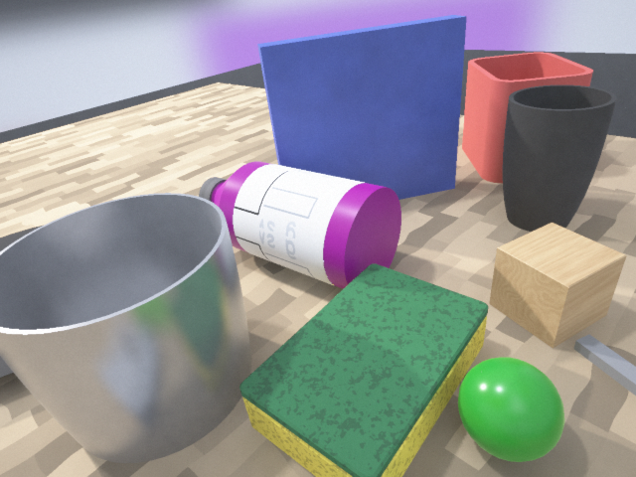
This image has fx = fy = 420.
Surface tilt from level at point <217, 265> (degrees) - 90 degrees
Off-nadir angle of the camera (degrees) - 58 degrees
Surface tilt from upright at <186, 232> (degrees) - 2 degrees
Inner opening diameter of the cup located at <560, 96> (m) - 0.06 metres
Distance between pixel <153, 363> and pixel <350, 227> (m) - 0.12 metres
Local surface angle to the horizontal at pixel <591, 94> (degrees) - 89 degrees
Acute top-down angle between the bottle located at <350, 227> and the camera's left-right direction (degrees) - 37 degrees
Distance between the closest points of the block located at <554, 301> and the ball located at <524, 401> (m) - 0.04 metres
